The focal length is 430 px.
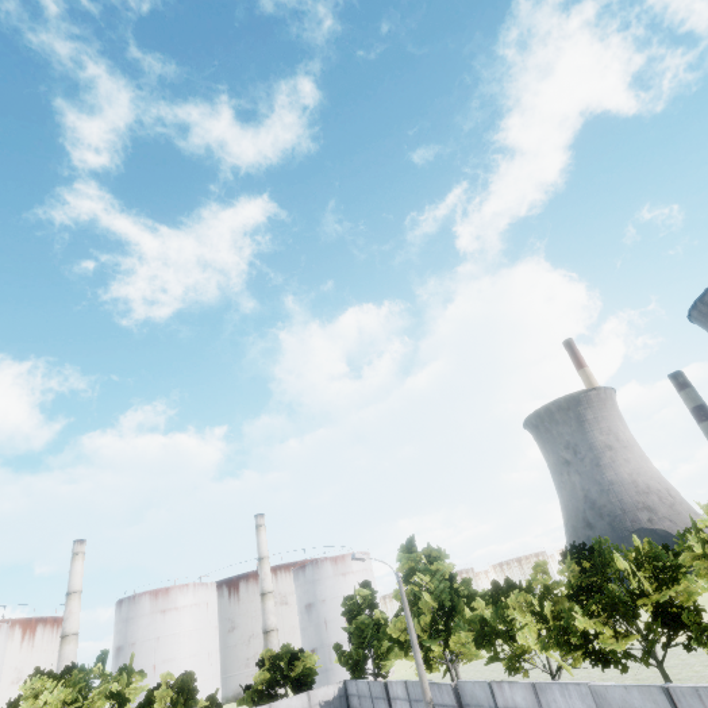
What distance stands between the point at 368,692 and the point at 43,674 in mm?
22773

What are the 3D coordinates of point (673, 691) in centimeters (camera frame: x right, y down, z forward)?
(855, 903, 1080)

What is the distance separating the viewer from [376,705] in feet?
89.9

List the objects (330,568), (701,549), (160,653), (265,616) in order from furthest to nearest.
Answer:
(330,568) > (265,616) > (160,653) > (701,549)

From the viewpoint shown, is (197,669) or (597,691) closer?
(597,691)

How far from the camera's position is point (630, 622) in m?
15.8

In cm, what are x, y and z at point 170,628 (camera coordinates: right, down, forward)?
(-2326, 3552, 5494)

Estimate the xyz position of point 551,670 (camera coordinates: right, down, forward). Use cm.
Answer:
(961, 1539, 1986)

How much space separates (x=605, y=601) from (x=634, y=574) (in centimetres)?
193

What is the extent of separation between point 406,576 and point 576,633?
35.3 feet

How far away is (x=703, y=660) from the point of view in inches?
1067

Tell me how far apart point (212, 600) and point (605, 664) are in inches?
2269

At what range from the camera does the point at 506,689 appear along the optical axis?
1672 cm

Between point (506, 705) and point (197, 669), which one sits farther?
point (197, 669)

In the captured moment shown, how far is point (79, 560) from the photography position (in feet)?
190

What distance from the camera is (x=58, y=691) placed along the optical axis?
29060 millimetres

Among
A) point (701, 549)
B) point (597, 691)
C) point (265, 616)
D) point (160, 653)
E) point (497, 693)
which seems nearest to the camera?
point (597, 691)

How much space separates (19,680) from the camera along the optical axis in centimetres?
7964

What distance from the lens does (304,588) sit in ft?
215

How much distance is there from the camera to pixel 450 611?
2482 centimetres

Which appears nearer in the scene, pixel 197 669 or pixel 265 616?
pixel 197 669

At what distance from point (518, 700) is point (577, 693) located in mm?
3460

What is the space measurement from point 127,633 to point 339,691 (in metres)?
37.1
